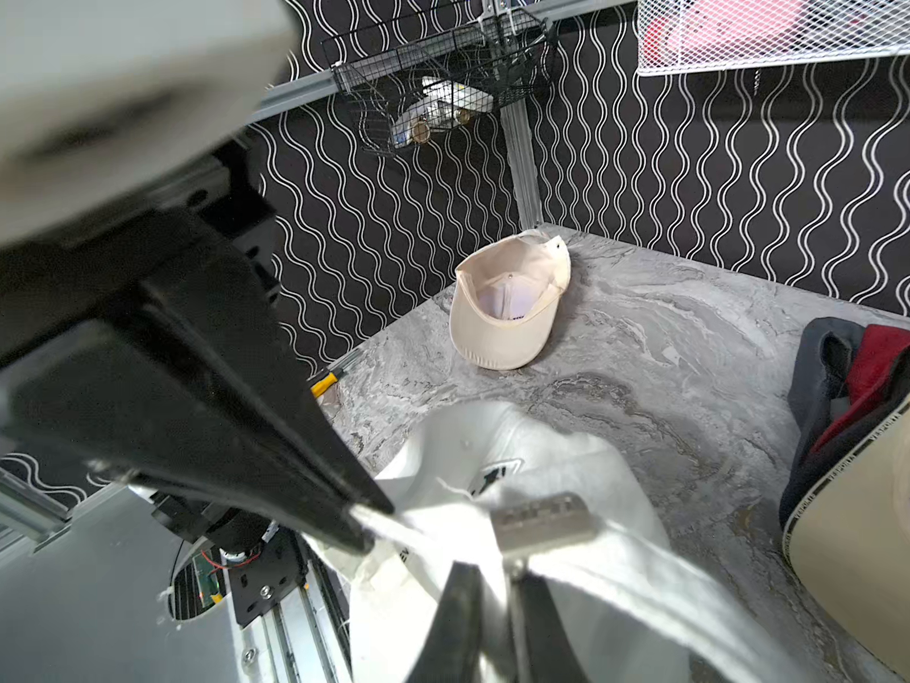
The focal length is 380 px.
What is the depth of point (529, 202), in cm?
99.7
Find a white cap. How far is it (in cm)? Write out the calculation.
Pixel: (513, 276)
Endpoints: (456, 292), (557, 305)
Size in pixels = √((557 - 456)² + (305 - 292)²) = 102 px
True size ≈ 18.2 cm
Distance = focal length × true size / size in pixels = 380 × 18.2 / 102 = 67.8 cm
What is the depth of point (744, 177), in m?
0.597
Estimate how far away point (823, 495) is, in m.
0.273
